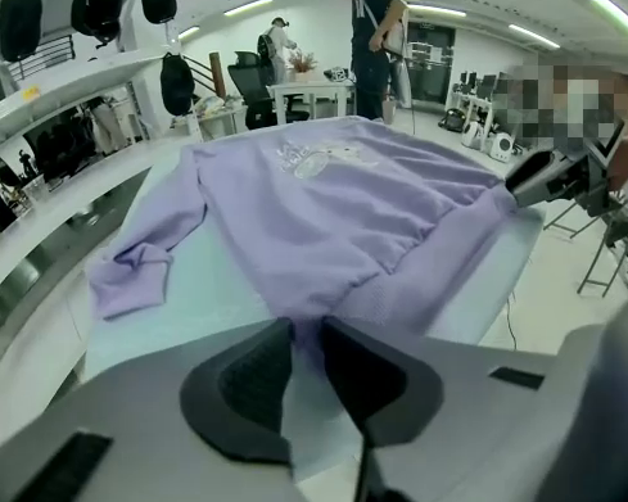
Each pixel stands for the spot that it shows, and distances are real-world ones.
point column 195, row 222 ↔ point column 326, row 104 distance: 411.2 cm
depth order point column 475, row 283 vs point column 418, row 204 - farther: point column 418, row 204
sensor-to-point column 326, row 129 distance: 41.3 cm
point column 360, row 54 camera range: 94.6 cm
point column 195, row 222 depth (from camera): 19.1 cm
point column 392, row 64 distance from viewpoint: 93.2 cm
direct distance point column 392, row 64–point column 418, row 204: 150.7 cm
